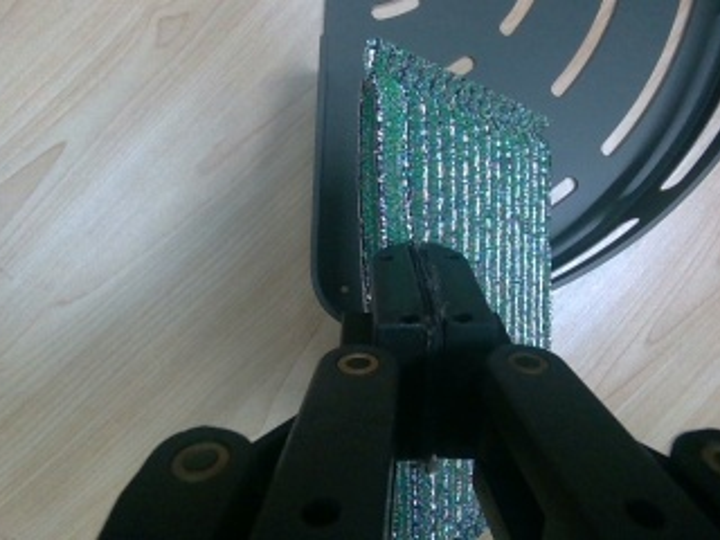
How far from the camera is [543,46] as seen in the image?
0.806ft

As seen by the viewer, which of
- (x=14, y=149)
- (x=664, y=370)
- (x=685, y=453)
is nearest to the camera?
(x=685, y=453)

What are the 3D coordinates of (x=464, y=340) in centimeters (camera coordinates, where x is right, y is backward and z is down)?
(1.7, -8.1, 1.2)

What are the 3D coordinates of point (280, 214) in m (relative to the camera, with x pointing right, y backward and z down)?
(-0.039, -0.240, -0.027)

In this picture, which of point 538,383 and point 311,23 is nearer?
point 538,383

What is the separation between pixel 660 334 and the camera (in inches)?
10.06

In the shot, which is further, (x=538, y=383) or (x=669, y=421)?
(x=669, y=421)

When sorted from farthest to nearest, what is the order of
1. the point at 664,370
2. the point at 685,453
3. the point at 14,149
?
the point at 664,370, the point at 14,149, the point at 685,453

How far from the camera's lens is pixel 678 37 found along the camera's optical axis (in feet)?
0.828

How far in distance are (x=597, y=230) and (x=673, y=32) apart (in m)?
0.114

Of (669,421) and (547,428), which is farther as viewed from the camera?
(669,421)

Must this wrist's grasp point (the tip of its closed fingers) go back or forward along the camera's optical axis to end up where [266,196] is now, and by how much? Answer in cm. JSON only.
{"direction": "forward", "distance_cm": 12.6}

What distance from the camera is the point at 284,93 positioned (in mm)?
238

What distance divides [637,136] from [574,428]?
0.789 ft

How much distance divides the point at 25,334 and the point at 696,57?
1.192 ft

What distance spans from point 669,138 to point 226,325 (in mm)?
245

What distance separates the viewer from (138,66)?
0.764 feet

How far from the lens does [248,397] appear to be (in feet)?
0.789

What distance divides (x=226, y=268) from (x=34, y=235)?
3.54 inches

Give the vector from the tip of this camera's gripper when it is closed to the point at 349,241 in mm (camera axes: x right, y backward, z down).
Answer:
(-17, -126, -21)

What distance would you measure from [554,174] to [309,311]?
0.467ft

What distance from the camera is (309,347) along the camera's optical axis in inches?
9.54

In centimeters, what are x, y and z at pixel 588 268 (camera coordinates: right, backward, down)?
(11.0, -23.2, -0.1)

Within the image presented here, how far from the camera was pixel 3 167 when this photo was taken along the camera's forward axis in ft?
0.753

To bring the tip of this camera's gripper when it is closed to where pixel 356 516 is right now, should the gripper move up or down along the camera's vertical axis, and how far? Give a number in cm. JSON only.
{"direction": "down", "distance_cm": 1.7}

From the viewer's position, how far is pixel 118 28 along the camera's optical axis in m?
0.232

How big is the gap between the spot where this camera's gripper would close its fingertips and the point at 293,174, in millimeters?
144
